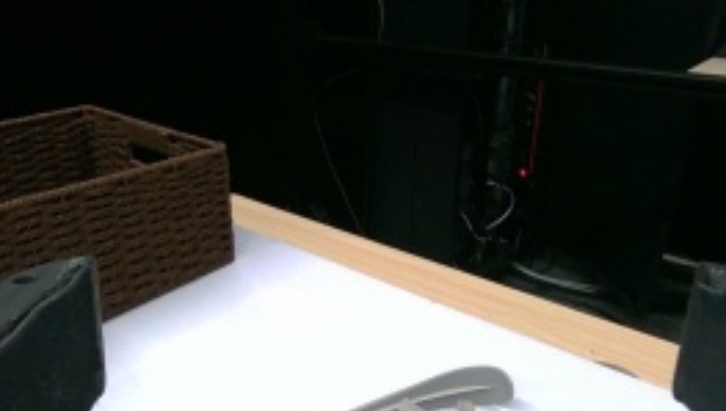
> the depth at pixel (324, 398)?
That's 0.41 m.
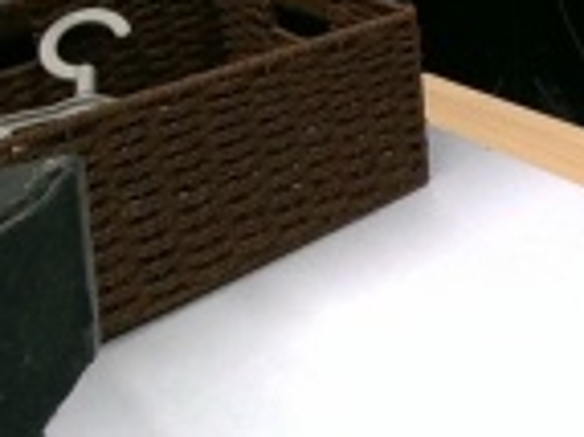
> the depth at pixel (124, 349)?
That's 0.49 m.
